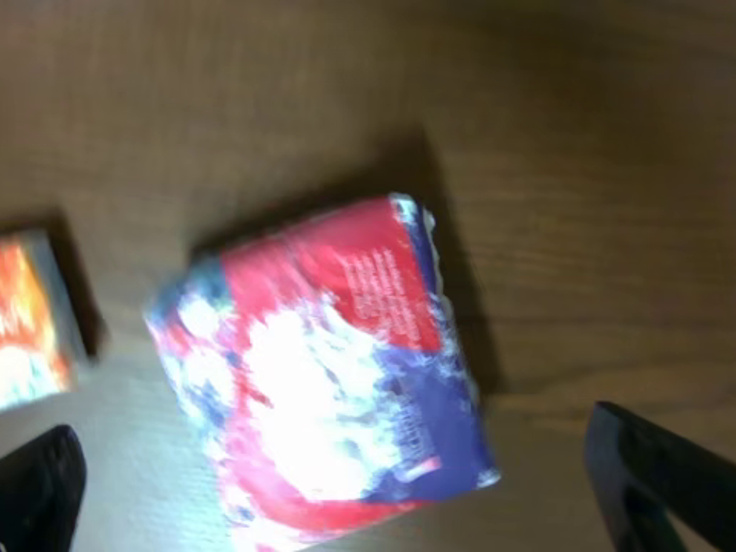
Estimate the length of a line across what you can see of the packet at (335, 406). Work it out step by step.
Real size ~ 13.0 cm
Opposite edges: (276, 233), (375, 522)
Size in pixels = sqrt((375 - 276)**2 + (522 - 233)**2) = 305 px
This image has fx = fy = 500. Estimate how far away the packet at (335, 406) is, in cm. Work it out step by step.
Distance from the camera = focal length * real size / size in pixels = 500 * 13.0 / 305 = 21.3 cm
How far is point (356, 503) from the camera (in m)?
0.210
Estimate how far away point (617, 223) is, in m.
0.251
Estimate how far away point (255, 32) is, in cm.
23.9
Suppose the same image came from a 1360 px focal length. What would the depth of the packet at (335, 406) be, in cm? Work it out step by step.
Distance from the camera = focal length * real size / size in pixels = 1360 * 13.0 / 305 = 58.0 cm
